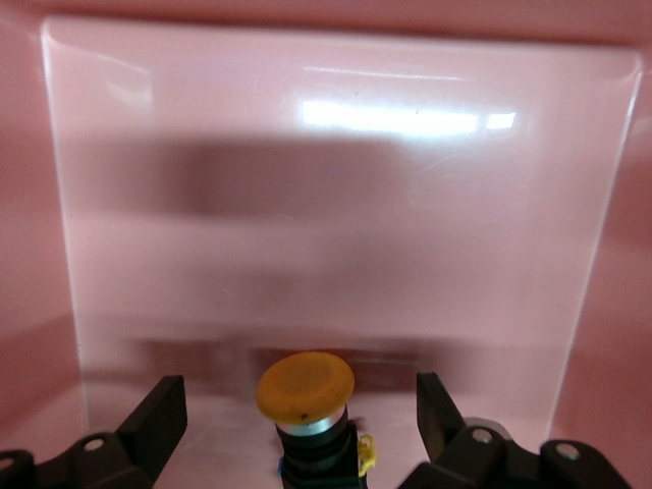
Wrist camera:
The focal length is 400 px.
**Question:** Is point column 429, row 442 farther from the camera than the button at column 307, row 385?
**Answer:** nope

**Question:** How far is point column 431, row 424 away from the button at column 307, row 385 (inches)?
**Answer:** approximately 2.0 in

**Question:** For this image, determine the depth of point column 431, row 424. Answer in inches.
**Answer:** approximately 5.2 in

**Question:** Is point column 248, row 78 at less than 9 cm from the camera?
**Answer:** nope

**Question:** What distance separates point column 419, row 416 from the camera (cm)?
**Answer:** approximately 15.1 cm

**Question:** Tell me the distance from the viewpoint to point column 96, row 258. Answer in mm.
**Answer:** approximately 164 mm

